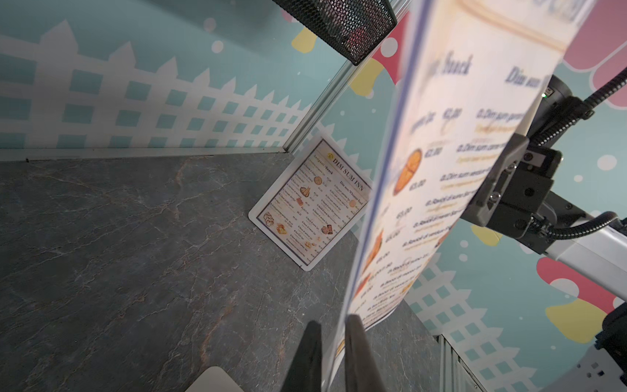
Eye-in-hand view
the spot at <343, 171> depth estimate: 46.5 centimeters
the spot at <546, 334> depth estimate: 58.6 centimeters
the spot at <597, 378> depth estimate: 30.1 centimeters
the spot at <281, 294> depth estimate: 44.0 centimeters
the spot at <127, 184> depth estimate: 38.7 centimeters
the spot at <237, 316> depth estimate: 36.6 centimeters
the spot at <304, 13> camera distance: 25.8 centimeters
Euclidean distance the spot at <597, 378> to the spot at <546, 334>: 37.1 centimeters
